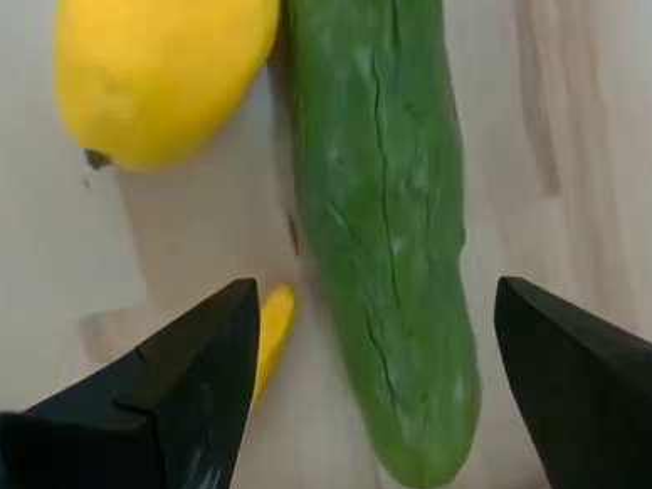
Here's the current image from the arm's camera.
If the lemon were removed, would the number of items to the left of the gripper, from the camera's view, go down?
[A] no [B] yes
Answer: B
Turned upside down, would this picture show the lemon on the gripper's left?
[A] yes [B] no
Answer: B
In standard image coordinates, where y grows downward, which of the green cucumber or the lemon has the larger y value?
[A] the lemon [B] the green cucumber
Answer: B
